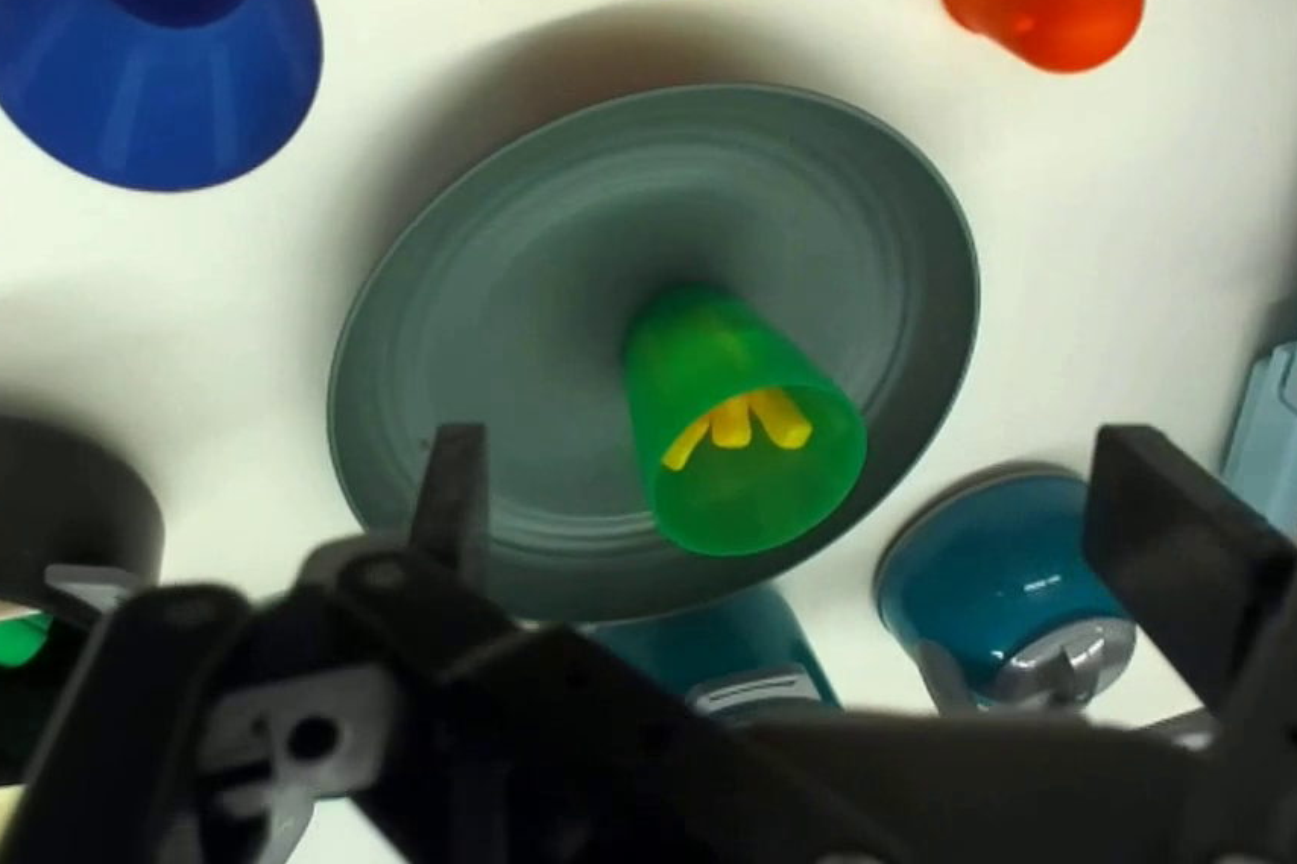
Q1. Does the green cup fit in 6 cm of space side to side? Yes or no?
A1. no

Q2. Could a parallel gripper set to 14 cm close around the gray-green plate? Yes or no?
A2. no

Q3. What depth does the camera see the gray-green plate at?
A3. 41.1 cm

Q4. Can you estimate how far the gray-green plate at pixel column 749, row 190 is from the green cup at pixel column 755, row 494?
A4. 11.3 cm

